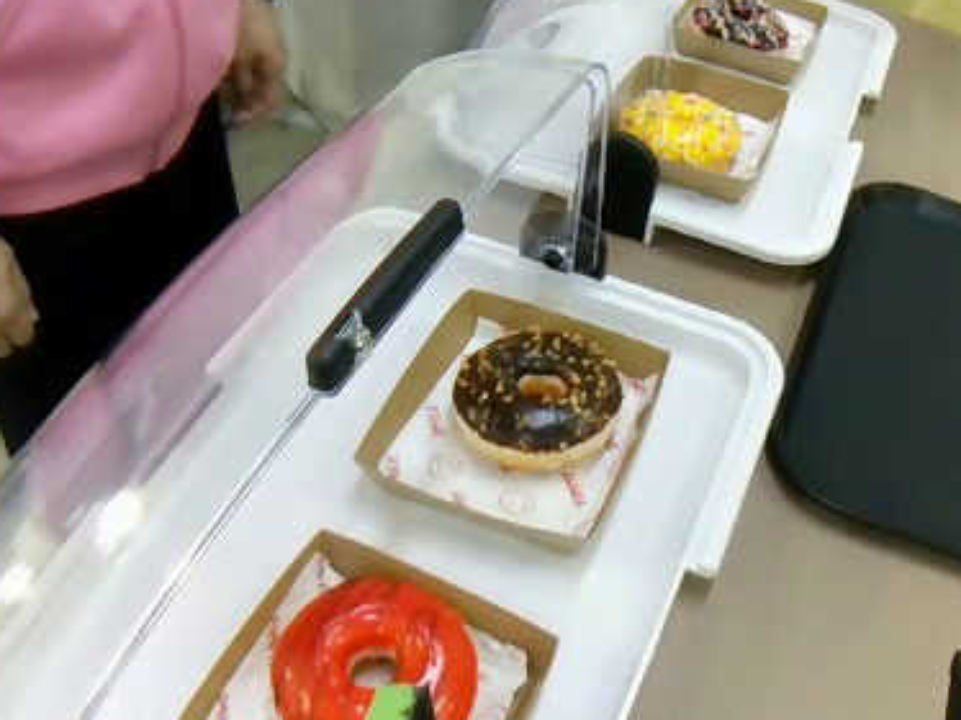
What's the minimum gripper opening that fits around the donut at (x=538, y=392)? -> 92 mm
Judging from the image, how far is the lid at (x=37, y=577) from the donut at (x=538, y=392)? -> 303 mm
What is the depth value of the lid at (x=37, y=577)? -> 250 mm
